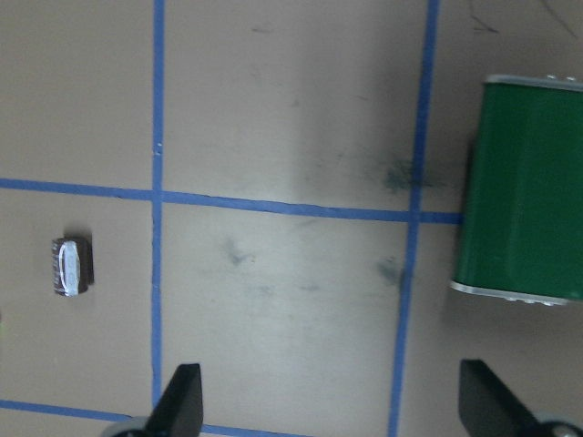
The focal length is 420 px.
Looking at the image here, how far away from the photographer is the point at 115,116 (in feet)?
1.304

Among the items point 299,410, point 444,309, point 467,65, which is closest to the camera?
point 467,65

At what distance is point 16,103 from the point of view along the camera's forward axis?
403mm

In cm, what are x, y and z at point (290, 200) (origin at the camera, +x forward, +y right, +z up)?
(39.7, -0.5, 1.6)

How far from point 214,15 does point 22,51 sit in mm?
187

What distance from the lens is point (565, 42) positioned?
0.360 metres

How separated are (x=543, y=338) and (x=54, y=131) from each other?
508 mm

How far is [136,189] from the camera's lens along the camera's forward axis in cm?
40.6

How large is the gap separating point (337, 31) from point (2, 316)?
0.440 metres

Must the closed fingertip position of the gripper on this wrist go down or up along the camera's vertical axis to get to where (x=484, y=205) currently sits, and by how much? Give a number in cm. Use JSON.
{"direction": "up", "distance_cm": 6.8}

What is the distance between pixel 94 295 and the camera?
0.426 metres

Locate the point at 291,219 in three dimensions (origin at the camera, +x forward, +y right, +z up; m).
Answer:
(0.399, -0.004, -0.002)

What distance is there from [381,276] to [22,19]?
16.29 inches

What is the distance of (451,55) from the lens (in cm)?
36.7

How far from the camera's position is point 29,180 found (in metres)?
0.413

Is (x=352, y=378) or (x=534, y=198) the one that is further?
(x=352, y=378)

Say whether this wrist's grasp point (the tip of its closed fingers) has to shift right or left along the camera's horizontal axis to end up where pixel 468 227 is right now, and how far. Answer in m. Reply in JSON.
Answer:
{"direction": "right", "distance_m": 0.121}

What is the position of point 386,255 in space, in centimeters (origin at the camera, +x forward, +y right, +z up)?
(39.7, 8.6, -3.5)

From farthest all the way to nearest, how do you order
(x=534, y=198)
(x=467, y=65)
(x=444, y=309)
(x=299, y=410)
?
(x=299, y=410)
(x=444, y=309)
(x=467, y=65)
(x=534, y=198)

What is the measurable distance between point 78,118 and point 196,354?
25.7cm

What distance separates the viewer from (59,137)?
40.4cm

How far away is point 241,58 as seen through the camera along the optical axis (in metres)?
0.381

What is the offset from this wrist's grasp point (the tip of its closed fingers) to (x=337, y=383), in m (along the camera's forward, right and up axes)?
(0.260, 0.030, -0.107)

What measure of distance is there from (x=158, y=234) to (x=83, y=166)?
0.098 meters

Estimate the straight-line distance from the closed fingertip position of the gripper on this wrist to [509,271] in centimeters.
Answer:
22.5

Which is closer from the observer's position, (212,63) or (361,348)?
(212,63)

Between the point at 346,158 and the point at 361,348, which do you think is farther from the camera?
the point at 361,348
